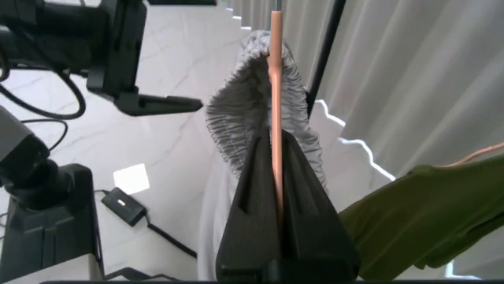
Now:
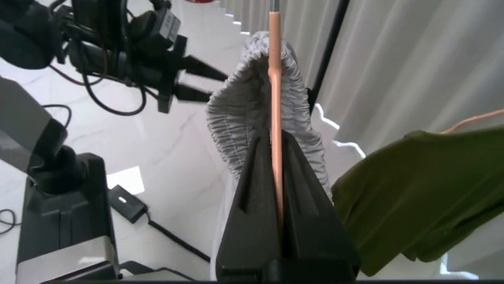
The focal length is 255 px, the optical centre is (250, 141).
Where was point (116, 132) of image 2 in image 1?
[115, 133]
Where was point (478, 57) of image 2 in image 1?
[490, 53]
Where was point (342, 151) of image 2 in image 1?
[348, 148]
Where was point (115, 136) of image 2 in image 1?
[114, 137]
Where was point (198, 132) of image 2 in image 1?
[199, 132]
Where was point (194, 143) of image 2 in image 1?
[194, 144]
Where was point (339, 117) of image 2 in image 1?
[344, 114]
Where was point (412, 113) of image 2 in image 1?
[418, 112]
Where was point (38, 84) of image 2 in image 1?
[38, 84]
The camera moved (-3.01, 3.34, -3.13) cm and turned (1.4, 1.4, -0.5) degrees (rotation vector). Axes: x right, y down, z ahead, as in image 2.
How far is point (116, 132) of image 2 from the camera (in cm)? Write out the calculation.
In image 1: (115, 133)
Lens distortion: small
With the camera's turn undone = (115, 133) rotated by (-1.4, -1.4, 0.5) degrees = (107, 138)
Disparity in x = 107 - 116 = -9 px, too small to triangulate
Depth ≈ 149.2 cm
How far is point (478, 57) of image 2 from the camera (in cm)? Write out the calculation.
In image 1: (490, 53)
Lens distortion: small
With the camera's turn undone = (490, 53) rotated by (-1.4, -1.4, 0.5) degrees = (477, 64)
Disparity in y = 64 - 57 = 7 px, too small to triangulate
Depth ≈ 84.8 cm
